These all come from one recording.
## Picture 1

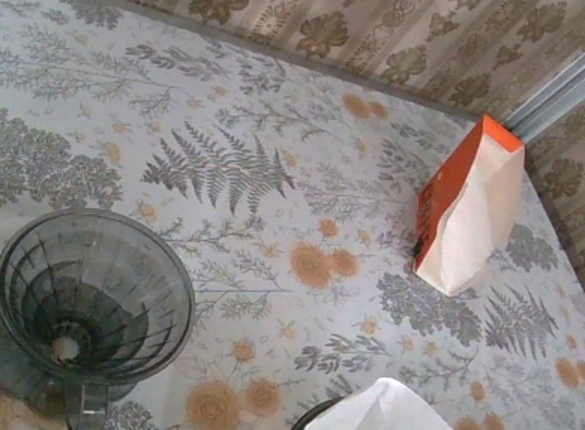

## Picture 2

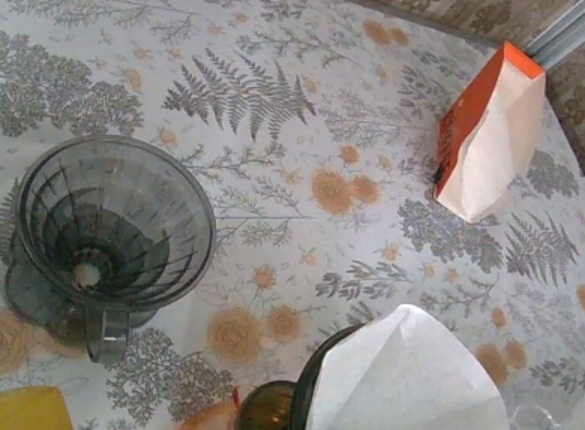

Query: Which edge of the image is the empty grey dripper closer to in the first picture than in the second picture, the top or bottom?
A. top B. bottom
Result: B.
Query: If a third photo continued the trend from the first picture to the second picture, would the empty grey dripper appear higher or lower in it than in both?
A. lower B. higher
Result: B.
